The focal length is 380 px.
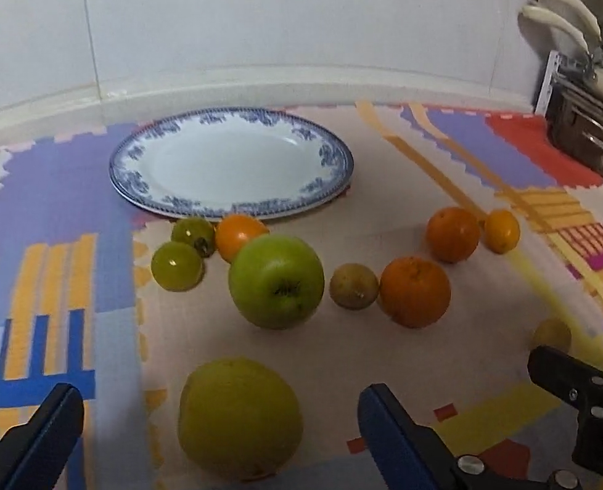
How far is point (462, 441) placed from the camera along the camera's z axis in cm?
16.1

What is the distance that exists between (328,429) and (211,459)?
2.58 inches

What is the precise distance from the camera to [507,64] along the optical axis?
531mm

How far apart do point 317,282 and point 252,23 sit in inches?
13.26

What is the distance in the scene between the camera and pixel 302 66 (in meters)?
0.438

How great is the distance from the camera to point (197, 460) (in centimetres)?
11.6

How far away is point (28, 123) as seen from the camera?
33.0 centimetres

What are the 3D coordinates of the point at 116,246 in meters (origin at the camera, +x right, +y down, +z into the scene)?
(-0.126, 0.000, 0.239)

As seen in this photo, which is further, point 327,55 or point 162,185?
point 327,55

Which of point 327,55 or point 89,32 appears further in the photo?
point 327,55

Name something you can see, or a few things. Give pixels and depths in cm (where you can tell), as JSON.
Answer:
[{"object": "blue-rimmed plate", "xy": [230, 161], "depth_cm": 33.8}, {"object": "small orange", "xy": [238, 235]}, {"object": "dish rack", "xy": [552, 81]}, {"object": "brownish fruit", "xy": [354, 286], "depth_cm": 20.9}, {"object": "yellow-green apple", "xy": [238, 418], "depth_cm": 11.6}, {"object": "green apple", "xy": [276, 280], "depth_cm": 17.9}]

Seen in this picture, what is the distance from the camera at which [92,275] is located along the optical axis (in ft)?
0.706

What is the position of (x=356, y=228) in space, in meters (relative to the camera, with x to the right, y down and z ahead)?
(0.041, -0.013, 0.282)

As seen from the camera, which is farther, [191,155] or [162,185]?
[191,155]

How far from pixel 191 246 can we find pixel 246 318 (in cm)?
5.4

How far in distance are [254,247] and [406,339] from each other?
0.101 m

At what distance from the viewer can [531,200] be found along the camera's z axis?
1.234 feet

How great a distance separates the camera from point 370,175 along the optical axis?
350 millimetres
